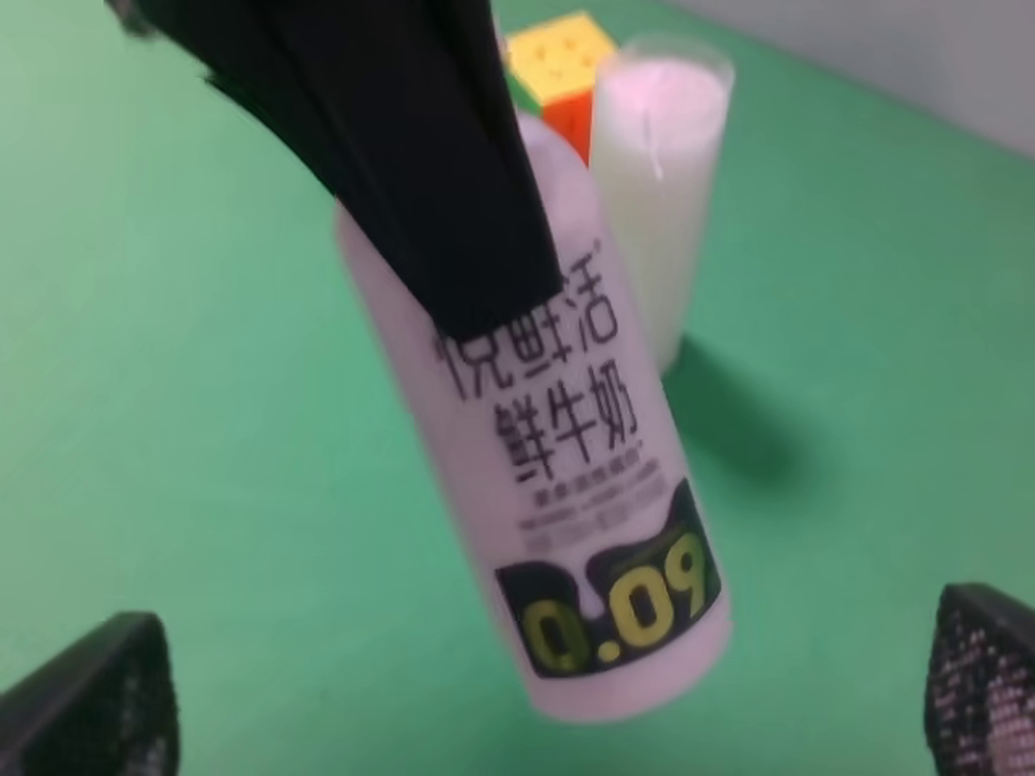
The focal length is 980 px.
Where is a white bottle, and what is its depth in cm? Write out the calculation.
Position in the image: (544, 419)
Edge pixels: (439, 472), (658, 381)
Span in pixels = sqrt((658 - 439)**2 + (472 - 381)**2) = 237 px
True span ~ 4.3 cm
Depth = focal length * true span / span in pixels = 980 * 4.3 / 237 = 17.8 cm
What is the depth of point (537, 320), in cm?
16.4
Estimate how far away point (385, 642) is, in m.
0.392
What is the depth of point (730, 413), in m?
0.459
